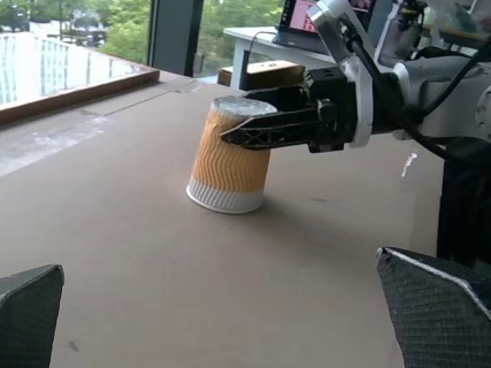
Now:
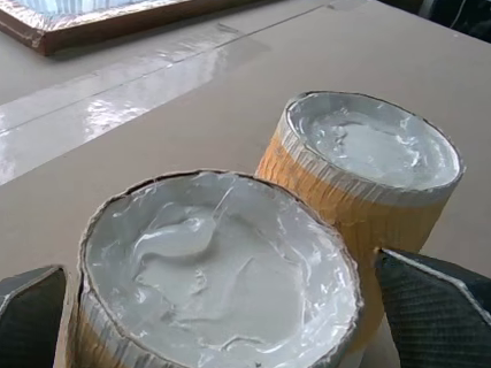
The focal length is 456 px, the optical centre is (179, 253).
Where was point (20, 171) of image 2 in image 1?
out of view
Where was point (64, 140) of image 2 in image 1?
out of view
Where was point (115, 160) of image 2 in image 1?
out of view
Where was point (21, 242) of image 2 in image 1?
out of view
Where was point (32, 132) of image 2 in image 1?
out of view
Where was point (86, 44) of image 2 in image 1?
out of view
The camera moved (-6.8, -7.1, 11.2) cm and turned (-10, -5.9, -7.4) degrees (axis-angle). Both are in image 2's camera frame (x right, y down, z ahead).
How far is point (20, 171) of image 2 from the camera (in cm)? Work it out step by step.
Same point in image 1: out of view, so can't triangulate
Estimated depth ≈ 21.7 cm
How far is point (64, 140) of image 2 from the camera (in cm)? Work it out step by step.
Same point in image 1: out of view, so can't triangulate
Estimated depth ≈ 24.1 cm
